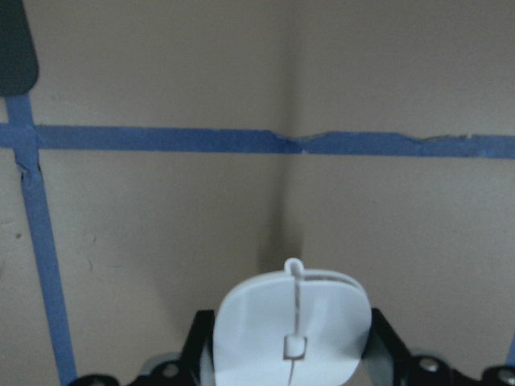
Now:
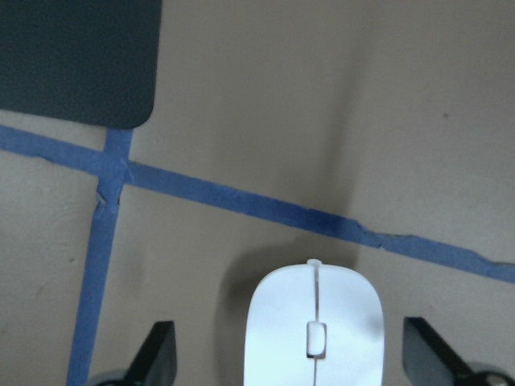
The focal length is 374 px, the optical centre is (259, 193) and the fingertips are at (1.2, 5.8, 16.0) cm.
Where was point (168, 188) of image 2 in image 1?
[81, 143]
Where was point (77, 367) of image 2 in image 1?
[59, 338]
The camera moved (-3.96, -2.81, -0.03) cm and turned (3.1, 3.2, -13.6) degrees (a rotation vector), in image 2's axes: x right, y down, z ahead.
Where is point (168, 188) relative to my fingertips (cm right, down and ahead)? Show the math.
Match in image 1: (81, 143)
Lens distortion: small
With the camera's turn undone = (81, 143) rotated by (-3.1, -3.2, 13.6) degrees = (71, 119)
Parallax in x = 71 - 168 = -97 px
Pixels from centre = 71 - 259 = -188 px
Depth = (focal length · move right - pixels from centre · move ahead) / parallax = (374 · (-3.96) - (-188) · (-0.03)) / (-97) = (-1481.04 - 5.64) / (-97) = -1486.68 / (-97) = 15.3 cm
Right of the camera = (x - centre x) · depth / focal length = (168 - 259) · 15.3 / 374 = -3.7 cm
Down from the camera = (y - centre y) · depth / focal length = (188 - 193) · 15.3 / 374 = -0.2 cm
Offset = (right, down, depth) - fingertips = (-3.7, -0.2, 15.3) - (1.2, 5.8, 16.0) = (-4.9, -6.0, -0.7) cm
Is that point where the fingertips would close? no
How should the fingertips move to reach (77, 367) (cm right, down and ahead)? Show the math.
Match in image 1: (59, 338)
Lens distortion: small
With the camera's turn undone = (59, 338) rotated by (-3.1, -3.2, 13.6) degrees = (-6, 310)
Parallax in x = -6 - 77 = -83 px
Pixels from centre = -6 - 259 = -265 px
Depth = (focal length · move right - pixels from centre · move ahead) / parallax = (374 · (-3.96) - (-265) · (-0.03)) / (-83) = (-1481.04 - 7.95) / (-83) = -1488.99 / (-83) = 17.9 cm
Right of the camera = (x - centre x) · depth / focal length = (77 - 259) · 17.9 / 374 = -8.7 cm
Down from the camera = (y - centre y) · depth / focal length = (367 - 193) · 17.9 / 374 = 8.3 cm
Offset = (right, down, depth) - fingertips = (-8.7, 8.3, 17.9) - (1.2, 5.8, 16.0) = (-9.9, 2.5, 1.9) cm
Is that point where the fingertips would close? no
